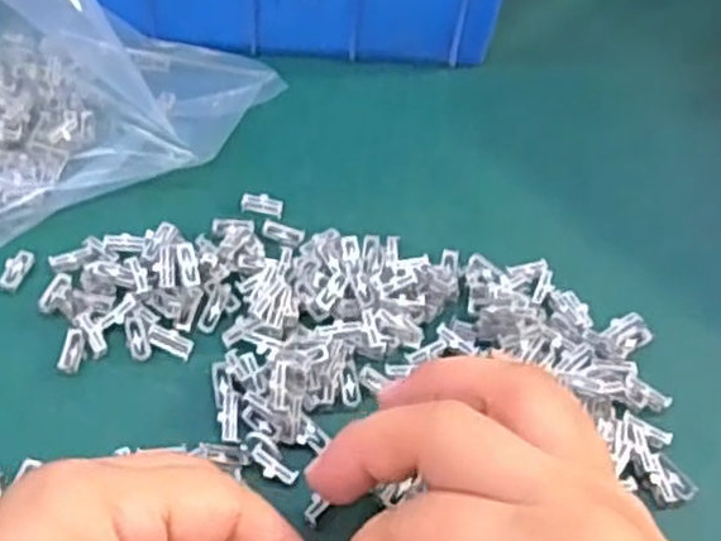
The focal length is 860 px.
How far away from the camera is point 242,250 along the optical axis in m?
0.321

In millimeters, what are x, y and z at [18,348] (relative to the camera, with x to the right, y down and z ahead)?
(-124, 28, 303)

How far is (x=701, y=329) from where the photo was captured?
33.5 cm

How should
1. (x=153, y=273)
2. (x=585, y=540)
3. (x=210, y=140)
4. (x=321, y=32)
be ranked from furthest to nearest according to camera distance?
(x=321, y=32)
(x=210, y=140)
(x=153, y=273)
(x=585, y=540)

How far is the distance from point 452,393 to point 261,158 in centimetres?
16.0

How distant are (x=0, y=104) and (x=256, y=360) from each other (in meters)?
0.160

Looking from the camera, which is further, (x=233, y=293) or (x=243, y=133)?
(x=243, y=133)

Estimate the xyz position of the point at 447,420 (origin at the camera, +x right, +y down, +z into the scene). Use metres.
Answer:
(0.021, 0.037, 0.221)

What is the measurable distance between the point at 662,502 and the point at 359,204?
156 mm

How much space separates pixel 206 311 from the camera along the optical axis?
311 mm

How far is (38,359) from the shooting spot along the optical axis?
11.81 inches

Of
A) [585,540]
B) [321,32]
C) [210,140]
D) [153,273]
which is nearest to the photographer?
[585,540]

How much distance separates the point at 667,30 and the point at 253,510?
13.54 inches

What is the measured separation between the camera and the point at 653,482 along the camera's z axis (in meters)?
0.288

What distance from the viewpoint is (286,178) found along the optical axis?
0.358 meters

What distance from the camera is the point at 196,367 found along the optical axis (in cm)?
30.2

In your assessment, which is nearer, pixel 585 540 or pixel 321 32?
pixel 585 540

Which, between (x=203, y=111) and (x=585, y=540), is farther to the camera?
(x=203, y=111)

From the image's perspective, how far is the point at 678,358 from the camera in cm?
32.7

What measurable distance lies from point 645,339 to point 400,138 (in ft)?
0.437

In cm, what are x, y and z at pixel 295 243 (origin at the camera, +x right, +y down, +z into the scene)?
(-2.6, -1.1, 33.6)

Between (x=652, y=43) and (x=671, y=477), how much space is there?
9.37 inches

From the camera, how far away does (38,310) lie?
0.309m
